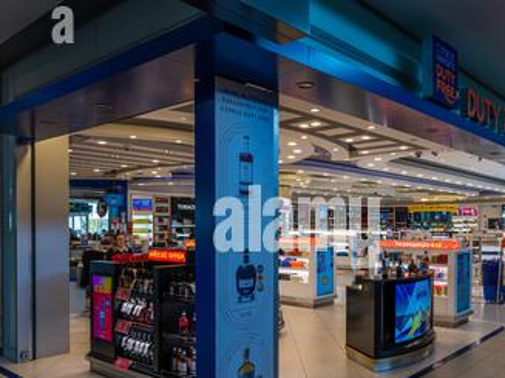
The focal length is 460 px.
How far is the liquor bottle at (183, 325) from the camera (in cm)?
438.7
